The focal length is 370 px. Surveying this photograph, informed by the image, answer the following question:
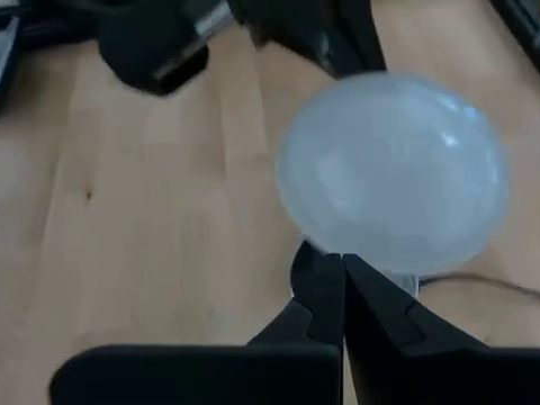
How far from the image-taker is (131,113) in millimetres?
411

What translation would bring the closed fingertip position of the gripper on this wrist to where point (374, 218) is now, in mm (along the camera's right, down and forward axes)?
(15, -14, 18)

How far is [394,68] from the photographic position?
0.389 meters

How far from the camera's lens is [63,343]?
29.9 cm

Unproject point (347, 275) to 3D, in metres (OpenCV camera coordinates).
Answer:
(0.019, 0.018, 0.089)

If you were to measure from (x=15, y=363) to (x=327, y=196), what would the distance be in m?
0.299

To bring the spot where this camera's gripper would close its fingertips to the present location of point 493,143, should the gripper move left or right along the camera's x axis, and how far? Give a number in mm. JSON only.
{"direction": "right", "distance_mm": 67}

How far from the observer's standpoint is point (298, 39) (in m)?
0.170

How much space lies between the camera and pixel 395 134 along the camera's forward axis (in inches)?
5.46

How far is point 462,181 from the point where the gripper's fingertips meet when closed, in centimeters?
6.0

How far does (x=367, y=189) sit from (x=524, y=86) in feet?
1.105

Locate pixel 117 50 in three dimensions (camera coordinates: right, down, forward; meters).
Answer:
(-0.064, -0.064, 0.162)

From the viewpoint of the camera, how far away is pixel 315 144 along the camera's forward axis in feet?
0.465

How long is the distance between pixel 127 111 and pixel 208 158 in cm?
11.8

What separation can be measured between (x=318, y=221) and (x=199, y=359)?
93 millimetres

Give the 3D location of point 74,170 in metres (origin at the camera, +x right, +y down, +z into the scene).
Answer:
(-0.192, -0.032, 0.383)

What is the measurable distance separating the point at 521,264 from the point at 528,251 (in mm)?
14

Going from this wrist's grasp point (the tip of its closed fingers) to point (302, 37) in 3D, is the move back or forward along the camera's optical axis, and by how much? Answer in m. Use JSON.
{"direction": "forward", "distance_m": 0.060}

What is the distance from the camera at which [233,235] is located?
0.321m

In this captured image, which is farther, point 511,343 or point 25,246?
point 25,246

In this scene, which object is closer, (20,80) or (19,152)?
(19,152)

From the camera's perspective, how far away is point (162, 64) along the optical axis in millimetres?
171

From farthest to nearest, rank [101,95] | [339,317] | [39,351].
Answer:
1. [101,95]
2. [39,351]
3. [339,317]

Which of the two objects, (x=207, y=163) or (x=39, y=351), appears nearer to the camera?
(x=39, y=351)

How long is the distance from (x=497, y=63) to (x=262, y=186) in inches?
11.22

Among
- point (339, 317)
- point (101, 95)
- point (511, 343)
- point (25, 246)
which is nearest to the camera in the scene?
point (339, 317)

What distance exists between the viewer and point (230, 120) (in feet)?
1.264
